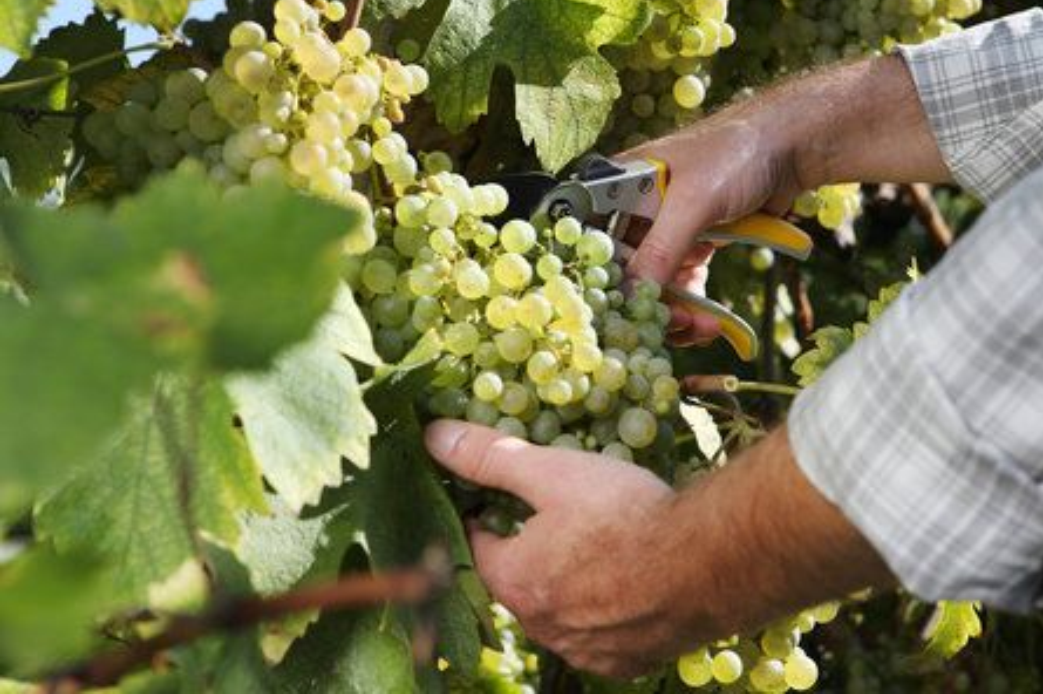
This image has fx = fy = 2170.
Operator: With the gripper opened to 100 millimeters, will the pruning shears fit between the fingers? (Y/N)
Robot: Y
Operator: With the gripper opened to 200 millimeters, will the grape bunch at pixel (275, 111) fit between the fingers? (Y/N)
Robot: Y
